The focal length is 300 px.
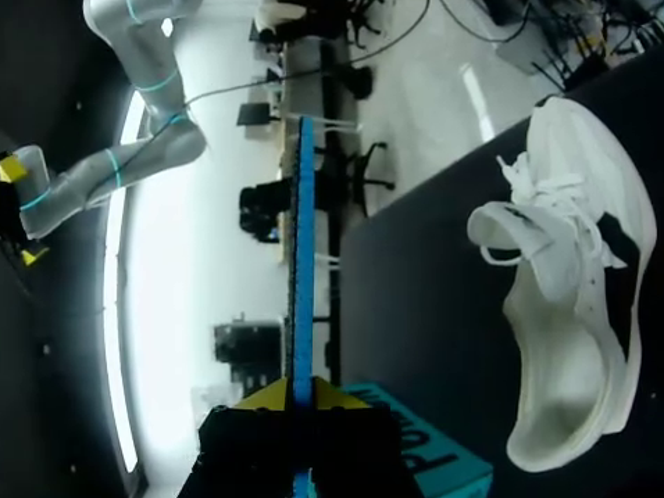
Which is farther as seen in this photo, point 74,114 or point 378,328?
point 74,114

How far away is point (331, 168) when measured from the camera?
2173 mm

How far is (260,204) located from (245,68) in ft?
8.49

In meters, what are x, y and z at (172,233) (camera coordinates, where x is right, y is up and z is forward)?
(-1.723, 0.190, 2.868)

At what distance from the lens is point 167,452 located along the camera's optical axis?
2.48 m

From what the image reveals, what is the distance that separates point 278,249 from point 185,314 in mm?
1243

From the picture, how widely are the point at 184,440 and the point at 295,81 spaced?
4730 mm

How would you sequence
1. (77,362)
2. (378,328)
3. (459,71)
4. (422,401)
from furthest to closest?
1. (77,362)
2. (459,71)
3. (378,328)
4. (422,401)

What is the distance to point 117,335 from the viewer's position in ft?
7.75

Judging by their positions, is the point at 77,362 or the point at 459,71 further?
the point at 77,362

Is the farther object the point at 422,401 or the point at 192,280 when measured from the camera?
the point at 192,280

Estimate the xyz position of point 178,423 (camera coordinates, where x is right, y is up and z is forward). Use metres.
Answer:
(-1.723, -1.996, 2.581)

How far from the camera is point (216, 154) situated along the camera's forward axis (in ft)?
10.18

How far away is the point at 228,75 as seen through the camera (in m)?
3.26

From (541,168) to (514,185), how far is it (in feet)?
0.10

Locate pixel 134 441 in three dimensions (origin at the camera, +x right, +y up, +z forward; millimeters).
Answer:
(-2362, -2334, 2376)

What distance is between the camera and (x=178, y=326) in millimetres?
2751

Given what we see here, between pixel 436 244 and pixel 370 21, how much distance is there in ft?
9.90

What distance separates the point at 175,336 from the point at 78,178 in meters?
2.77

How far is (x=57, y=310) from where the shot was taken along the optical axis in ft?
6.62

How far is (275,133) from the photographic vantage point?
10.815 ft

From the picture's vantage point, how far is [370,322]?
666 millimetres

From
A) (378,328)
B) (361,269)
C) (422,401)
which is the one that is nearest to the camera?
(422,401)
